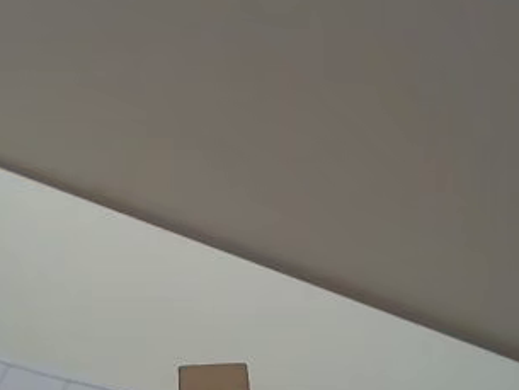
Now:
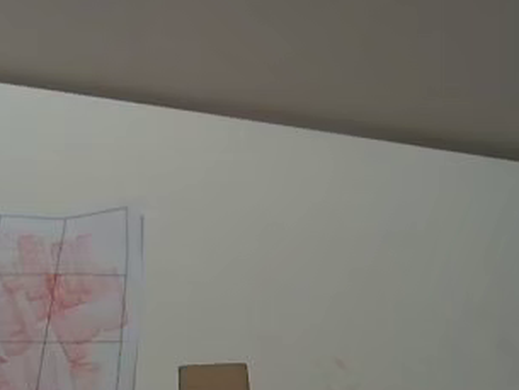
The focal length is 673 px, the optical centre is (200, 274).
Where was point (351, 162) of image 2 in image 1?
out of view
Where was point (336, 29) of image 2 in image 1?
out of view
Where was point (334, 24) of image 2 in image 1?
out of view
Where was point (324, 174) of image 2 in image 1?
out of view
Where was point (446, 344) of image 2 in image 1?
out of view
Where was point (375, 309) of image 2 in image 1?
out of view
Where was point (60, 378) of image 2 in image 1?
out of view
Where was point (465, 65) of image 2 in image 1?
out of view
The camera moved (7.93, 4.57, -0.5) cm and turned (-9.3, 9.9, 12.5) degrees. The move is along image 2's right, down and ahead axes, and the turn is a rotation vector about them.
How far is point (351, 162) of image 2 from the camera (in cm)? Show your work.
In image 1: out of view, so can't triangulate
Depth ~ 35.8 cm
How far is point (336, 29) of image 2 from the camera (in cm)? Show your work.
In image 1: out of view, so can't triangulate
Depth ~ 33.9 cm
